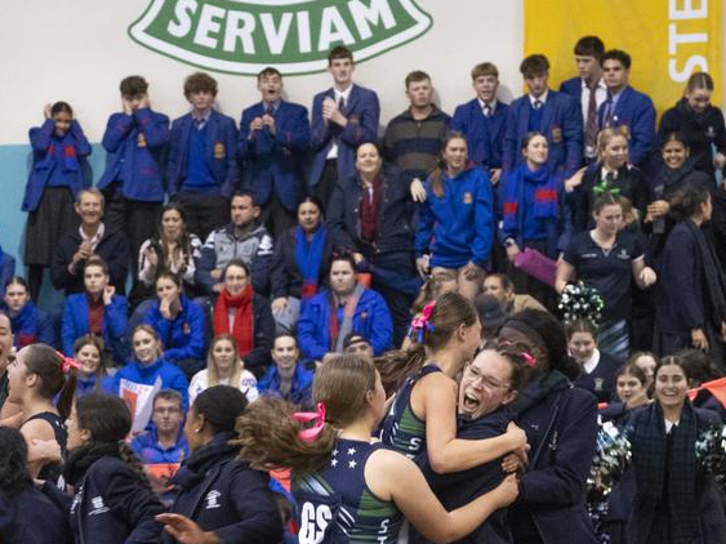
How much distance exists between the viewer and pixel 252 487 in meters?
6.50

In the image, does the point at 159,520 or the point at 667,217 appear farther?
the point at 667,217

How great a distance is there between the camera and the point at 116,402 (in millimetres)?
7031

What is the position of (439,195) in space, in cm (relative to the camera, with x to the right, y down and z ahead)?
(61, -61, 1614)

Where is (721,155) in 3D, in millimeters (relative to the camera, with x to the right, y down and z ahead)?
(2924, -951, 16605)

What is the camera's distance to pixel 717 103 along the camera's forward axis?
17527 millimetres

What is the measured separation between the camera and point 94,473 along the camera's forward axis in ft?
22.3

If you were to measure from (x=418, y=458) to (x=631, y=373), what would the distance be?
523 centimetres

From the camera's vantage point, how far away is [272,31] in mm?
18723

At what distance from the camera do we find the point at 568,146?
1644 centimetres

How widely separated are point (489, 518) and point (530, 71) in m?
10.7

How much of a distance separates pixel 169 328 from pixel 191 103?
9.04ft

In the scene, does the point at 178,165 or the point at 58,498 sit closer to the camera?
the point at 58,498

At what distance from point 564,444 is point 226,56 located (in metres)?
12.6

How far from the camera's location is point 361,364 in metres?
6.06

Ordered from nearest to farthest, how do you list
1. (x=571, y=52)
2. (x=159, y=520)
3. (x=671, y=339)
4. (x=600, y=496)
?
(x=159, y=520) → (x=600, y=496) → (x=671, y=339) → (x=571, y=52)

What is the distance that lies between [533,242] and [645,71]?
241 centimetres

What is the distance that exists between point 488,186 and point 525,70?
1.25 meters

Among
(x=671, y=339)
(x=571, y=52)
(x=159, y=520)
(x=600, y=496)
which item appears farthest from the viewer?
(x=571, y=52)

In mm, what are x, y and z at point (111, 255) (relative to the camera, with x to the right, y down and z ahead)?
(-2187, -140, 17511)

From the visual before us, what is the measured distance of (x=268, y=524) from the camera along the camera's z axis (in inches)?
253

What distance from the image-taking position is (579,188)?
15.7 m

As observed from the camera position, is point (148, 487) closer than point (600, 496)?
Yes
